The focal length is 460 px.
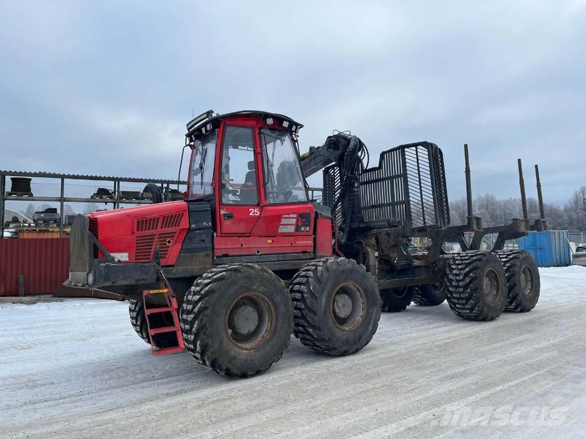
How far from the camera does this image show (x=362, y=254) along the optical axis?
8.97m

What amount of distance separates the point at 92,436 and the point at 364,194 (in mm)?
7320

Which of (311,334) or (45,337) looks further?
(45,337)

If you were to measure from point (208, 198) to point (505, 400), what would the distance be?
413cm

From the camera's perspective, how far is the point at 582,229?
259 ft

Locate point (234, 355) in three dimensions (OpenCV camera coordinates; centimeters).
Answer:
(-66, 154, 522)

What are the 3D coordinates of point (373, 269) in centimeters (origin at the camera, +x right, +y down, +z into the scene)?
(152, 94, 870)

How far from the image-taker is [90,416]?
14.0 ft

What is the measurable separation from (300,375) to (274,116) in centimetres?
349

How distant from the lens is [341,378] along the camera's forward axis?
5.28 m

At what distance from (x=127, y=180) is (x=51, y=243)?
3445 mm

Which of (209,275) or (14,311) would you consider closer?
(209,275)

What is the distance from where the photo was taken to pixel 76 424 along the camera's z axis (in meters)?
4.07

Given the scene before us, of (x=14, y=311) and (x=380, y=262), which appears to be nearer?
(x=380, y=262)

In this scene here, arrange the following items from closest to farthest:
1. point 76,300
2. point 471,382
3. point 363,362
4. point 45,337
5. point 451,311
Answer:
point 471,382, point 363,362, point 45,337, point 451,311, point 76,300

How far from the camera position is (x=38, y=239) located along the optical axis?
15.0m

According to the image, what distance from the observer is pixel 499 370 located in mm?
5465

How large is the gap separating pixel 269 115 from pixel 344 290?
8.92 feet

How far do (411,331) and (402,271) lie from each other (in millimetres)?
1699

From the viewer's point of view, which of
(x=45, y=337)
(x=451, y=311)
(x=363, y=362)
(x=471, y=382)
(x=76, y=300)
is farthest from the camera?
(x=76, y=300)

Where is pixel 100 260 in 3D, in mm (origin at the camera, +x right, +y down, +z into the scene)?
(-2204, 468, 5277)

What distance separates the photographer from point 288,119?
21.9 feet

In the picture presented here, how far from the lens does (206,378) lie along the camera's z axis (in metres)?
5.44
